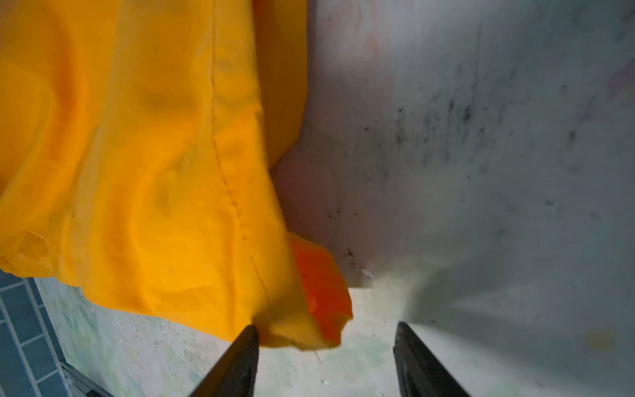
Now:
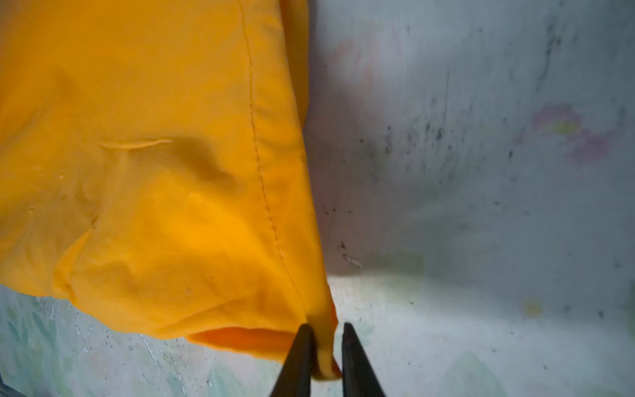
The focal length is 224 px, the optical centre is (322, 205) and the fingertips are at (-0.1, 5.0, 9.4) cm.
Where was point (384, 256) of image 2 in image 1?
[399, 266]
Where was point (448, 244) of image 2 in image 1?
[480, 252]
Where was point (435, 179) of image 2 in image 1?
[462, 172]
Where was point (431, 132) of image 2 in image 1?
[455, 112]
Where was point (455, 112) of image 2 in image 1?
[489, 83]
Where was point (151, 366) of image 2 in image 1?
[175, 360]
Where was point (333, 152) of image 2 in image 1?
[334, 144]
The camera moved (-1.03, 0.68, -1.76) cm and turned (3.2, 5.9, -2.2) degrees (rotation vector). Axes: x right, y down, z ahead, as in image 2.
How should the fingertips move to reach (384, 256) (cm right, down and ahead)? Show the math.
Match in image 1: (399, 266)
Lens distortion: small
With the camera's turn undone = (399, 266) rotated by (-3.2, -5.9, 2.2) degrees = (373, 280)
Parallax in y = 280 − 256 = 24 px
Pixels from centre = 280 − 205 = 75 px
Depth = (focal length × move down − pixels from centre × move ahead) ÷ parallax = (224 × 0.68 − 75 × (-1.76)) ÷ 24 = (152.32 − (-132)) ÷ 24 = 284.32 ÷ 24 = 11.8 cm
Right of the camera ≈ 3.3 cm
Down from the camera ≈ 2.5 cm
From the fingertips = (right, down, depth) − fingertips = (3.3, 2.5, 11.8) − (-0.1, 5.0, 9.4) = (3.4, -2.5, 2.4) cm
Would closing now pinch that exact spot? no
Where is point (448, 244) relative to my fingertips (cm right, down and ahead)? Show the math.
Match in image 1: (480, 252)
Lens distortion: small
With the camera's turn undone = (480, 252) rotated by (-3.2, -5.9, 2.2) degrees = (448, 267)
Parallax in y = 267 − 244 = 23 px
Pixels from centre = 267 − 205 = 62 px
Depth = (focal length × move down − pixels from centre × move ahead) ÷ parallax = (224 × 0.68 − 62 × (-1.76)) ÷ 23 = (152.32 − (-109.12)) ÷ 23 = 261.44 ÷ 23 = 11.4 cm
Right of the camera ≈ 6.5 cm
Down from the camera ≈ 1.8 cm
From the fingertips = (right, down, depth) − fingertips = (6.5, 1.8, 11.4) − (-0.1, 5.0, 9.4) = (6.6, -3.2, 2.0) cm
Would closing now pinch that exact spot? no
